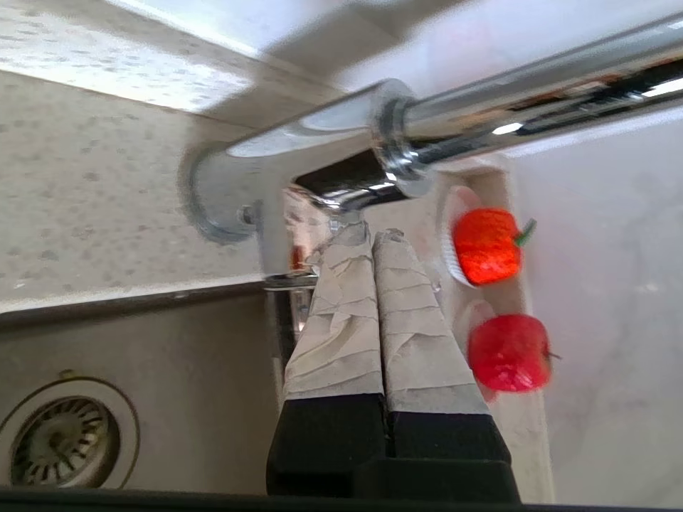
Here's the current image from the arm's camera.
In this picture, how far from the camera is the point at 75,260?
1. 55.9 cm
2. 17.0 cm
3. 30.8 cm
2.

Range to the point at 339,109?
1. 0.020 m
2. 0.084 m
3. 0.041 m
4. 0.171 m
4.

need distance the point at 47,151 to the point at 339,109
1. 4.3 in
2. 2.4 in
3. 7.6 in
1.

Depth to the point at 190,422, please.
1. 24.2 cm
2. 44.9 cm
2.

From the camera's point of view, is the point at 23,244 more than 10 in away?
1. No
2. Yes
1.

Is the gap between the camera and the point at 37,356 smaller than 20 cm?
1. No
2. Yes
1.

